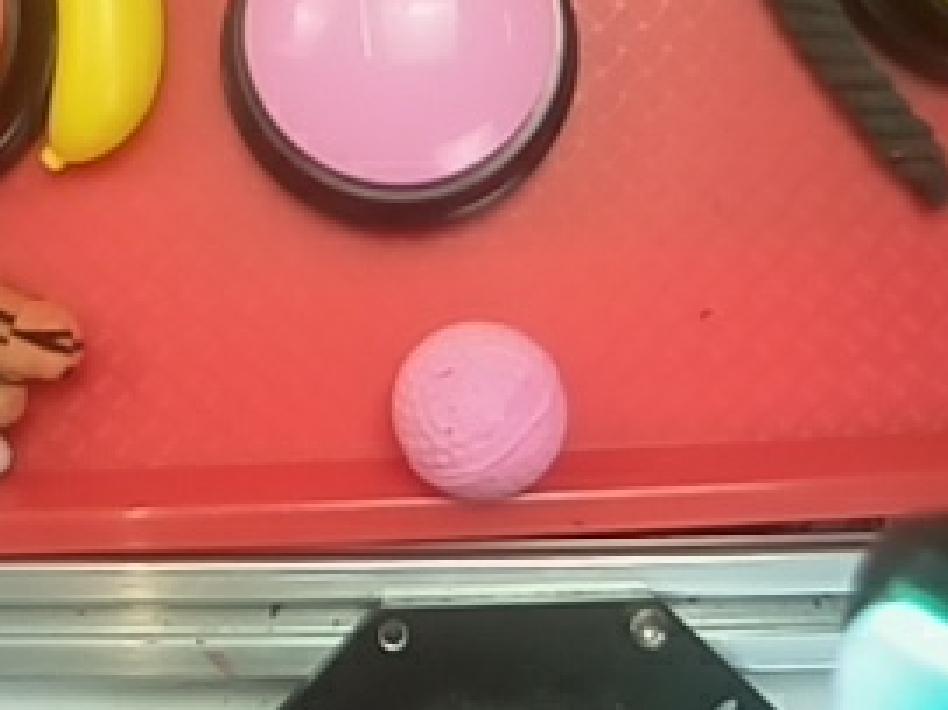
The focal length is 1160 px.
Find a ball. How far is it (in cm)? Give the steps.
Location: (477, 410)
Edges: (479, 323), (479, 501)
Size in pixels = 501 - 323 = 178 px
Real size ≈ 4.0 cm
Distance from the camera = focal length × real size / size in pixels = 1160 × 4.0 / 178 = 26.1 cm
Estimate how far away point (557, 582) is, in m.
0.28
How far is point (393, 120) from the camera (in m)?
0.27
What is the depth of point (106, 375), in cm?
28.7
